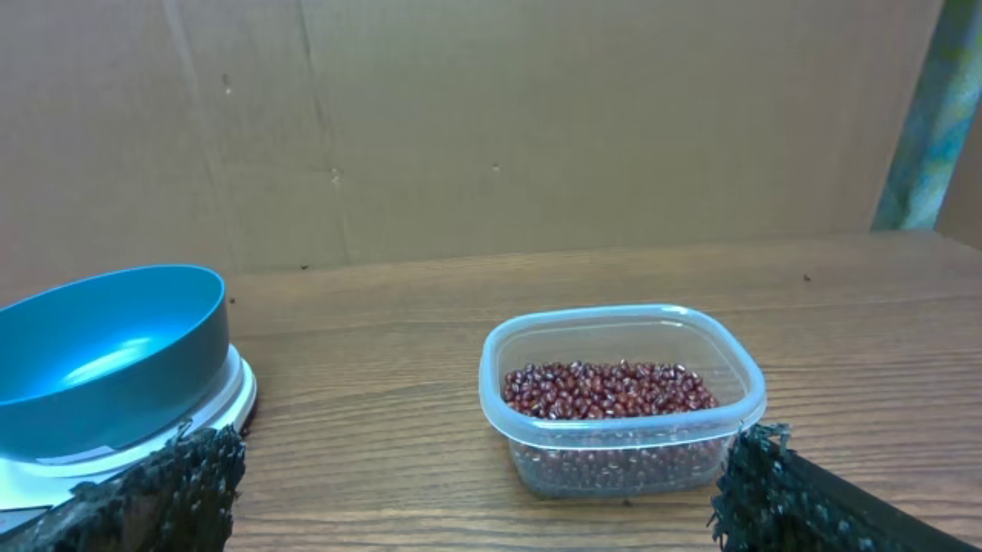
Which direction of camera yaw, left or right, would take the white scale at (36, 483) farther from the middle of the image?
right

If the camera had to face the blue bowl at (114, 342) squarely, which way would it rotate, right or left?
left

